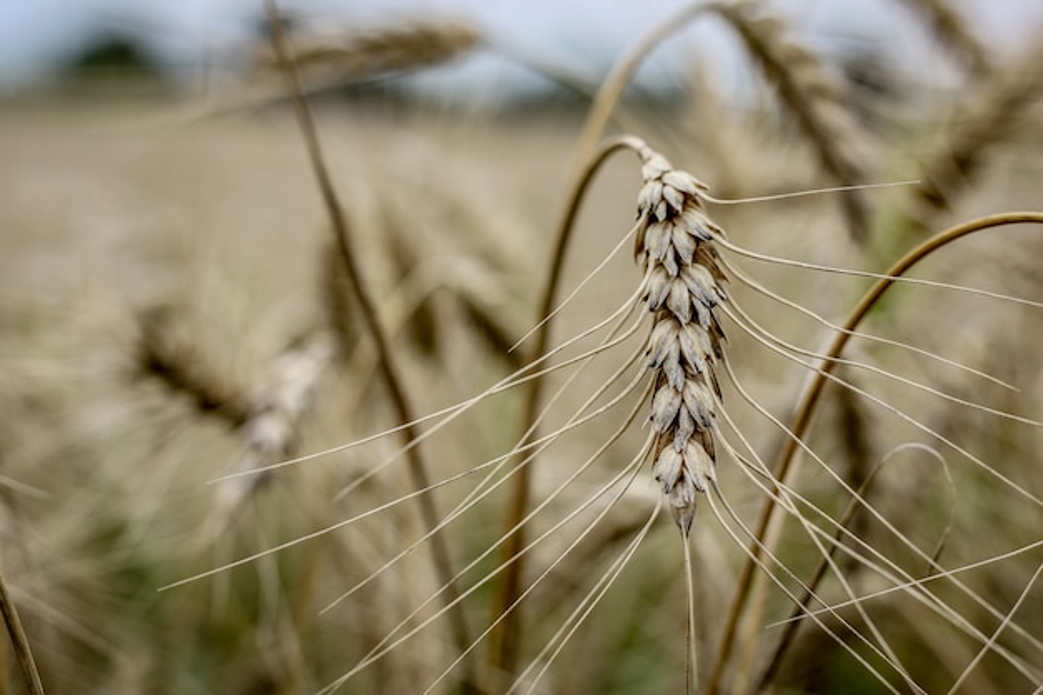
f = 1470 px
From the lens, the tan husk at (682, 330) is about 313 mm away.
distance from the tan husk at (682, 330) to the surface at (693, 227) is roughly 23 mm
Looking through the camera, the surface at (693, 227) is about 319 mm away.
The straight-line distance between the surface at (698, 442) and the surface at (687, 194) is 57 mm.
